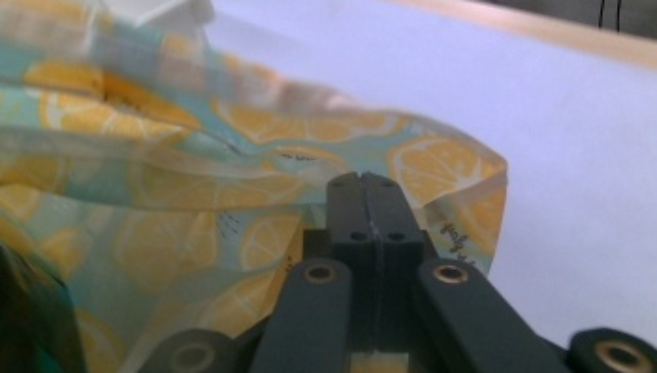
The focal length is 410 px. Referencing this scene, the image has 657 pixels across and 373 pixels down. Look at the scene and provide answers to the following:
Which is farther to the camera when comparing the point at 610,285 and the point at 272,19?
the point at 272,19

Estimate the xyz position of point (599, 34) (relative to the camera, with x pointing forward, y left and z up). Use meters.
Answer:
(0.324, -0.215, 0.120)

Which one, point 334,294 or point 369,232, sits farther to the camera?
point 369,232

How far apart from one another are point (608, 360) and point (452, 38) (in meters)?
0.323

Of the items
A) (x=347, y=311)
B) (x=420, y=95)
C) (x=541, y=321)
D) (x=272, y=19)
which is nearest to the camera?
(x=347, y=311)

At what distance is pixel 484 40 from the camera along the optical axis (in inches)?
12.87

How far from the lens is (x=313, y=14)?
0.406 metres

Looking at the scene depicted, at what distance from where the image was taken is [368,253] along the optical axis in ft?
0.268

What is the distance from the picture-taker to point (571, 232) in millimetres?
209

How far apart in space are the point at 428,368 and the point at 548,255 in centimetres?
16.1

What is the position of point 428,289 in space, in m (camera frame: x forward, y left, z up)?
(0.068, -0.017, -0.017)

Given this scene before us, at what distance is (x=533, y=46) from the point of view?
31.0 centimetres

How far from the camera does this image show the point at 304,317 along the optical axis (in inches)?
2.39

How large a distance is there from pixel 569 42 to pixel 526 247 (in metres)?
0.194

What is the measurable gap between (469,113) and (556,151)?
0.059 meters

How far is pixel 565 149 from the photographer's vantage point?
242 millimetres

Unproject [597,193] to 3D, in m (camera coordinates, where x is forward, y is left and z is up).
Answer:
(0.220, -0.144, -0.004)

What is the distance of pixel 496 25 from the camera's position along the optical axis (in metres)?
0.340

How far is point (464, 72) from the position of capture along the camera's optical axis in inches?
12.00

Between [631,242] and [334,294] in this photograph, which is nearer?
[334,294]

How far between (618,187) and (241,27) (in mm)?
352

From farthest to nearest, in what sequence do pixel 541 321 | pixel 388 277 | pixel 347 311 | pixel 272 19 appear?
1. pixel 272 19
2. pixel 541 321
3. pixel 388 277
4. pixel 347 311

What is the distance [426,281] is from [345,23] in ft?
1.163
